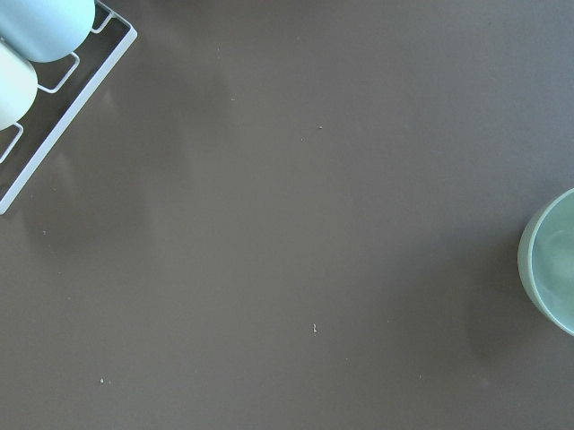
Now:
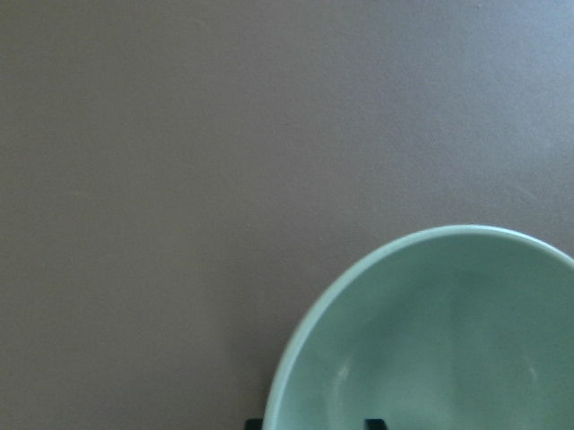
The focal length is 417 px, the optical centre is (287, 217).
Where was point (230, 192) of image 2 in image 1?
[497, 156]
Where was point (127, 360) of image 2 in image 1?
[449, 220]
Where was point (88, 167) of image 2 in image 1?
[439, 139]
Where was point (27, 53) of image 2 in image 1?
[418, 87]
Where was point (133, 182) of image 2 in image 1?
[457, 147]
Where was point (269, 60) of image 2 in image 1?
[522, 96]
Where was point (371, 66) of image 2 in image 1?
[573, 102]
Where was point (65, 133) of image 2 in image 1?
[431, 123]
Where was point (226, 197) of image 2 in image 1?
[496, 158]
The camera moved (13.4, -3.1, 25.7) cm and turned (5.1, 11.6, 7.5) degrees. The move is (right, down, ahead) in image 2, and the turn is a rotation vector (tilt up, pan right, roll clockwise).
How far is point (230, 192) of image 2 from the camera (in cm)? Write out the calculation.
Same point in image 1: (497, 156)
Lens distortion: small
With the camera's turn undone = (497, 156) rotated by (-5.1, -11.6, -7.5) degrees = (392, 177)
Disparity in x = 392 − 230 = 162 px
Pixels from centre = 392 − 287 = 105 px
Depth = (focal length × move right − pixels from centre × move ahead) ÷ disparity = (417 × 13.4 − 105 × 25.7) ÷ 162 = (5587.8 − 2698.5) ÷ 162 = 2889.3 ÷ 162 = 17.8 cm
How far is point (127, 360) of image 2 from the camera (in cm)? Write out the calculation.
Same point in image 1: (449, 220)
Lens distortion: small
With the camera's turn undone = (449, 220) rotated by (-5.1, -11.6, -7.5) degrees = (360, 241)
Disparity in x = 360 − 127 = 233 px
Pixels from centre = 360 − 287 = 73 px
Depth = (focal length × move right − pixels from centre × move ahead) ÷ disparity = (417 × 13.4 − 73 × 25.7) ÷ 233 = (5587.8 − 1876.1) ÷ 233 = 3711.7 ÷ 233 = 15.9 cm
